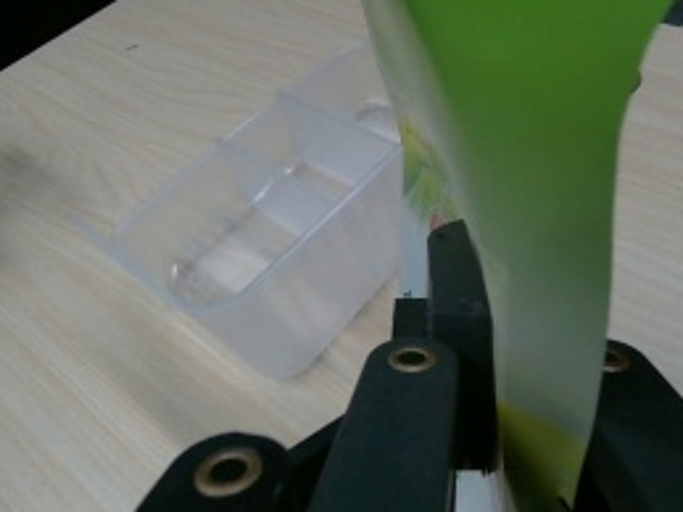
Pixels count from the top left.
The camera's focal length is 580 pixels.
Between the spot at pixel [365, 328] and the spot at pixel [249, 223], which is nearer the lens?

The spot at pixel [365, 328]

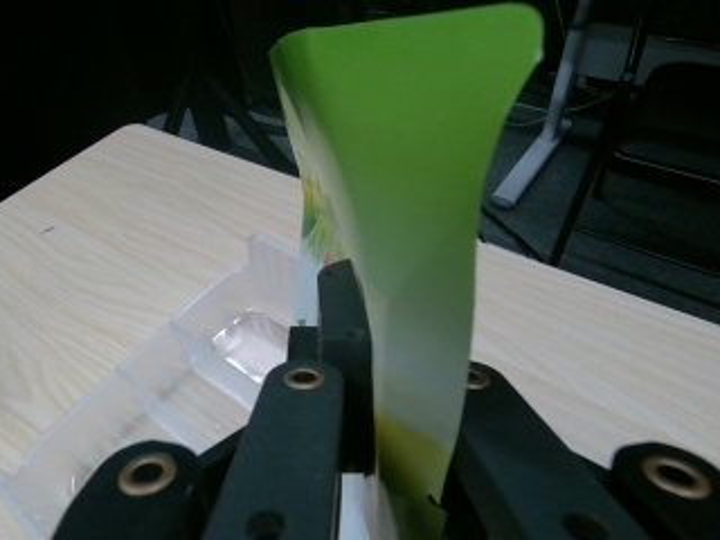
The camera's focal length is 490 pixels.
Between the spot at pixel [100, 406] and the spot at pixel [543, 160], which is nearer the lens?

The spot at pixel [100, 406]

